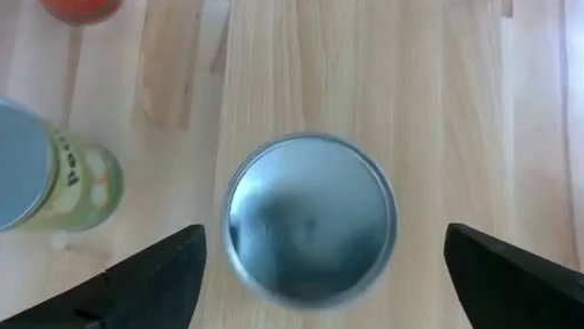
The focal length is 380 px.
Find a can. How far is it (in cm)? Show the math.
Position in the image: (311, 219)
Edge pixels: (223, 221), (397, 221)
Apparent size = 397 − 223 = 174 px
Physical size ≈ 6.8 cm
Distance = focal length × physical size / apparent size = 380 × 6.8 / 174 = 14.9 cm
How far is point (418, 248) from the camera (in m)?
0.246
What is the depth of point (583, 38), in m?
0.330
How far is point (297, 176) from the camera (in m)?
0.148
